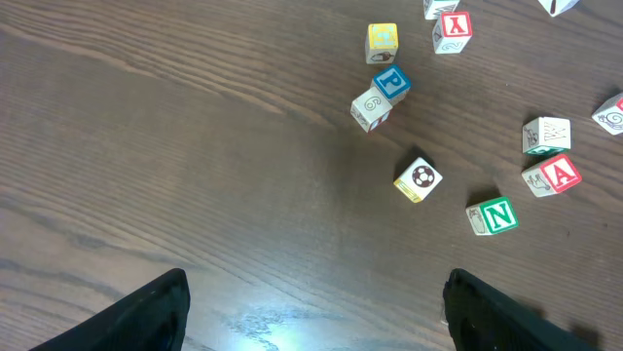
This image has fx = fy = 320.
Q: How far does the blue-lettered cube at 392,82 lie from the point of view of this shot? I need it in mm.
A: Approximately 324 millimeters.
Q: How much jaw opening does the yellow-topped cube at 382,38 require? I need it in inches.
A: Approximately 1.3 inches.
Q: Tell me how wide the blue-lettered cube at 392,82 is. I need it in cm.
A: Approximately 3.5 centimeters.
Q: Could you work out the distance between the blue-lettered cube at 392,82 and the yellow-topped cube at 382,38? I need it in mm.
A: Approximately 52 millimeters.
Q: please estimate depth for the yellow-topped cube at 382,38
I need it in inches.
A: Approximately 13.2 inches.
